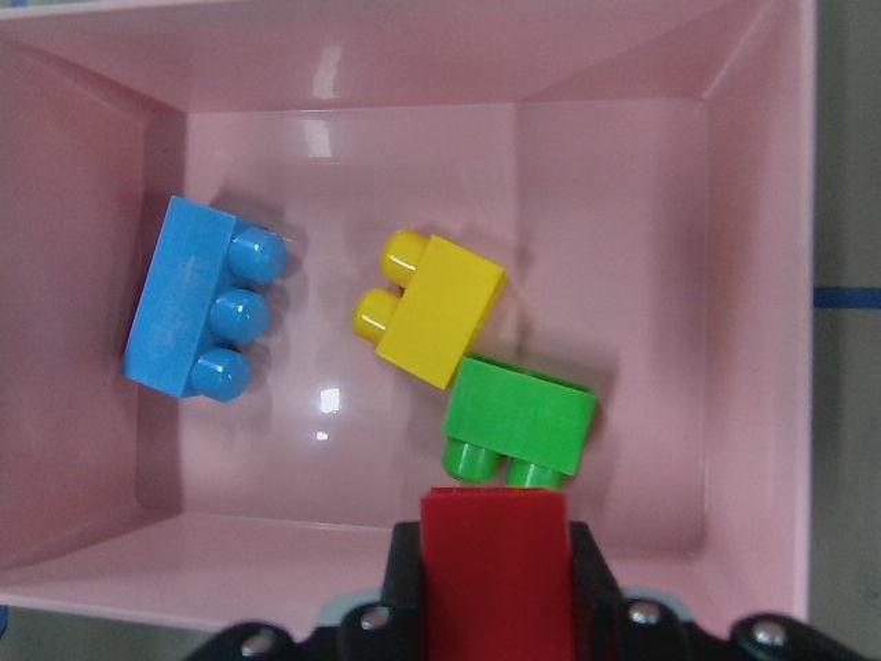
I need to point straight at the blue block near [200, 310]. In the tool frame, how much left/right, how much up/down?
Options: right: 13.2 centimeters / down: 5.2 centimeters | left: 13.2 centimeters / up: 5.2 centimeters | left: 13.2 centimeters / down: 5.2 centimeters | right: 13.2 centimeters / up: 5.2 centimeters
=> left: 13.2 centimeters / up: 5.2 centimeters
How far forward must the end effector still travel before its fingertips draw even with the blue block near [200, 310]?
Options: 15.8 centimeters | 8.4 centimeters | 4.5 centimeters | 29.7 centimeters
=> 15.8 centimeters
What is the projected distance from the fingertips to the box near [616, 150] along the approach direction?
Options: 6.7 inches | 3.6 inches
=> 6.7 inches
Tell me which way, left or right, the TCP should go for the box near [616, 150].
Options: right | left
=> right
